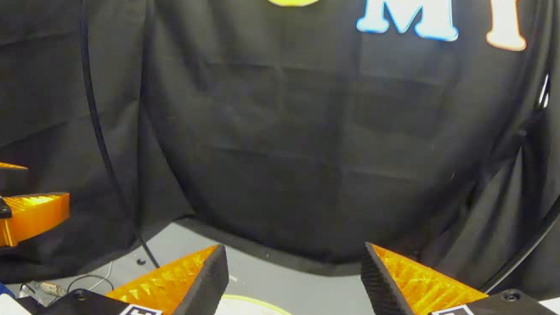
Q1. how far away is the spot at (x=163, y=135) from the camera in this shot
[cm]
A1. 117.4 cm from the camera.

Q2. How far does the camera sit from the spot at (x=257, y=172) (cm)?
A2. It's about 109.6 cm away.

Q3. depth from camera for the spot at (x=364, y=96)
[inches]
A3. Somewhere near 34.3 in.

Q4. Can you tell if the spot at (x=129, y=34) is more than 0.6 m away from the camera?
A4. yes

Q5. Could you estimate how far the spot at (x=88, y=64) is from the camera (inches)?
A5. I'd estimate 16.1 in.

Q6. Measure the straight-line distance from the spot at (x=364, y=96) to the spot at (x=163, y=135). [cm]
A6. 88.7 cm

